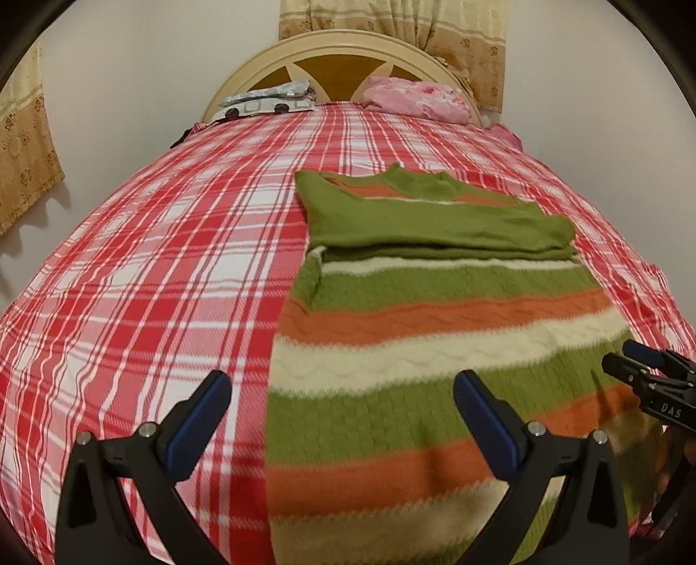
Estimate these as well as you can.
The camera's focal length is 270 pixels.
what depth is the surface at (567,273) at 251 mm or so.
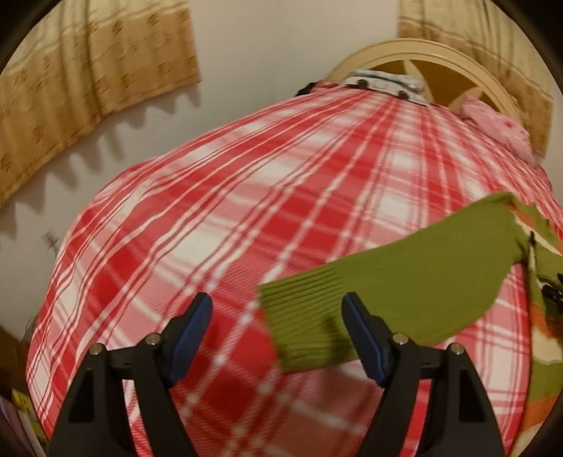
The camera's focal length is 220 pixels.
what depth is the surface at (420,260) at 169 mm or so.
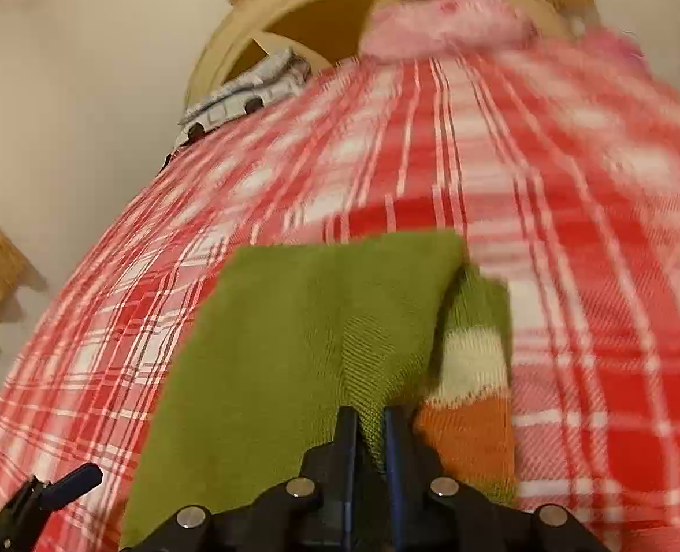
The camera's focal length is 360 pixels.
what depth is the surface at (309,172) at 474 mm or so.
